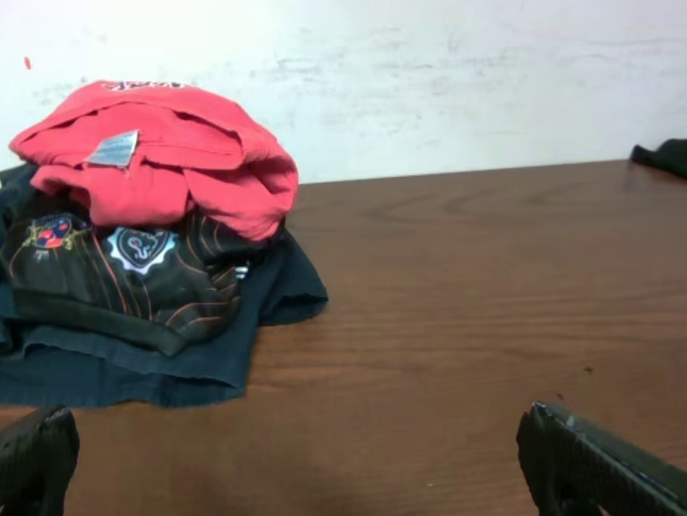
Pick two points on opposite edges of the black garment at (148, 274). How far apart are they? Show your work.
Actual size ≈ 16.7 cm
Edge pixels: (7, 238), (239, 298)
Size in the image = sqrt((239 - 7)^2 + (298 - 238)^2) = 240 px
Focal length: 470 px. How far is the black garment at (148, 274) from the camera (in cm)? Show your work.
Distance from the camera = focal length * actual size / size in the image = 470 * 16.7 / 240 = 32.7 cm
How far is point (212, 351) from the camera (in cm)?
32.2
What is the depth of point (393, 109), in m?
0.580
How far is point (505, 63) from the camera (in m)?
0.568
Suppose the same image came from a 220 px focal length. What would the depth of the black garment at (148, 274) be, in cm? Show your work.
Distance from the camera = focal length * actual size / size in the image = 220 * 16.7 / 240 = 15.3 cm
